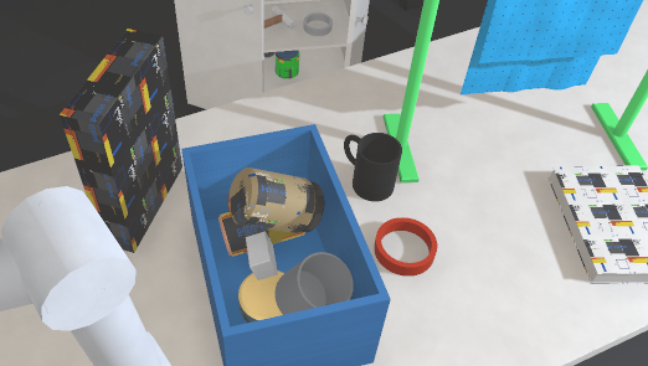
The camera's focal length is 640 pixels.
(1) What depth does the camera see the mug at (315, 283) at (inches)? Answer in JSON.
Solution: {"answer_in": 36.6}
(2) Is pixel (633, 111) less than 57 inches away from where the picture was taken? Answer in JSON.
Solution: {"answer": true}
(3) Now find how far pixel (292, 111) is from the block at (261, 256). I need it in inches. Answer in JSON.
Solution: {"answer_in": 15.4}
